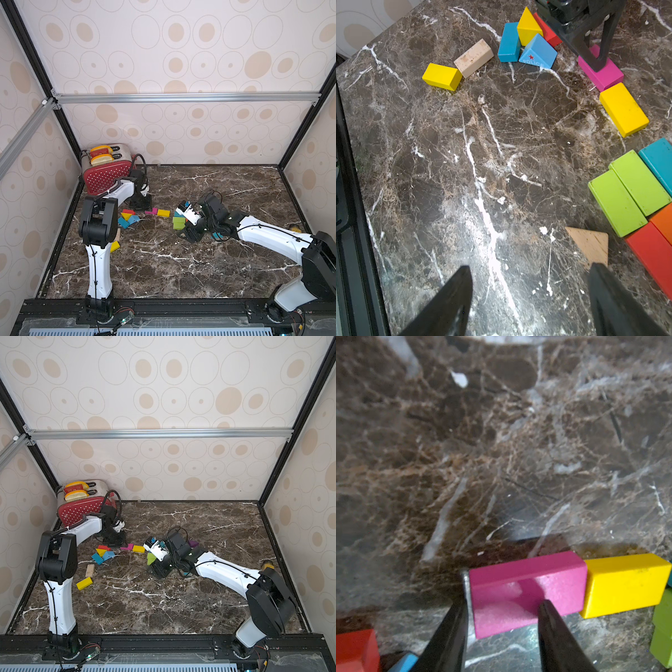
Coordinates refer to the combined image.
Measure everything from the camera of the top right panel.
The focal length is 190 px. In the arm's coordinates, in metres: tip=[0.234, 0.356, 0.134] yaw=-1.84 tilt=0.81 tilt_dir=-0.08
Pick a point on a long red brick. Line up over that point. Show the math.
Long red brick: at (663, 260)
Spot straight below the gripper: (554, 253)
Offset right in the image ≈ 0.102 m
Offset up in the image ≈ -0.002 m
Image right, in the arm's axes = (cos(yaw), sin(yaw)) = (cos(-1.84), sin(-1.84)) = (-0.266, -0.964)
Image up, in the arm's axes = (-sin(yaw), cos(yaw)) = (0.964, -0.266)
Move = offset right * image right + offset up * image up = 0.102 * (-0.266, -0.964) + (-0.002) * (0.964, -0.266) = (-0.029, -0.098) m
New position = tip + move = (0.234, 0.356) + (-0.029, -0.098) = (0.205, 0.258) m
Length of the move = sqrt((-0.029)^2 + (-0.098)^2) = 0.102 m
Lined up before moving (within 0.02 m)? 0.102 >= 0.02, so no
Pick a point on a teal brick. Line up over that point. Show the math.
Teal brick: at (671, 169)
Spot straight below the gripper: (554, 253)
Offset right in the image ≈ 0.124 m
Offset up in the image ≈ 0.079 m
Image right, in the arm's axes = (cos(yaw), sin(yaw)) = (cos(-1.84), sin(-1.84)) = (-0.266, -0.964)
Image up, in the arm's axes = (-sin(yaw), cos(yaw)) = (0.964, -0.266)
Move = offset right * image right + offset up * image up = 0.124 * (-0.266, -0.964) + 0.079 * (0.964, -0.266) = (0.043, -0.141) m
New position = tip + move = (0.234, 0.356) + (0.043, -0.141) = (0.277, 0.215) m
Length of the move = sqrt(0.043^2 + (-0.141)^2) = 0.147 m
Lined up before moving (within 0.02 m)? 0.147 >= 0.02, so no
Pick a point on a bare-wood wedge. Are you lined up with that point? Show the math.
Bare-wood wedge: at (591, 241)
Spot straight below the gripper: (554, 253)
Offset right in the image ≈ 0.038 m
Offset up in the image ≈ 0.014 m
Image right, in the arm's axes = (cos(yaw), sin(yaw)) = (cos(-1.84), sin(-1.84)) = (-0.266, -0.964)
Image up, in the arm's axes = (-sin(yaw), cos(yaw)) = (0.964, -0.266)
Move = offset right * image right + offset up * image up = 0.038 * (-0.266, -0.964) + 0.014 * (0.964, -0.266) = (0.003, -0.040) m
New position = tip + move = (0.234, 0.356) + (0.003, -0.040) = (0.237, 0.316) m
Length of the move = sqrt(0.003^2 + (-0.040)^2) = 0.040 m
Lined up (within 0.02 m)? 0.040 >= 0.02, so no
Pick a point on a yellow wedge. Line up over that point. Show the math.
Yellow wedge: at (527, 26)
Spot straight below the gripper: (554, 253)
Offset right in the image ≈ -0.027 m
Offset up in the image ≈ 0.284 m
Image right, in the arm's axes = (cos(yaw), sin(yaw)) = (cos(-1.84), sin(-1.84)) = (-0.266, -0.964)
Image up, in the arm's axes = (-sin(yaw), cos(yaw)) = (0.964, -0.266)
Move = offset right * image right + offset up * image up = -0.027 * (-0.266, -0.964) + 0.284 * (0.964, -0.266) = (0.281, -0.050) m
New position = tip + move = (0.234, 0.356) + (0.281, -0.050) = (0.515, 0.306) m
Length of the move = sqrt(0.281^2 + (-0.050)^2) = 0.285 m
Lined up before moving (within 0.02 m)? 0.285 >= 0.02, so no
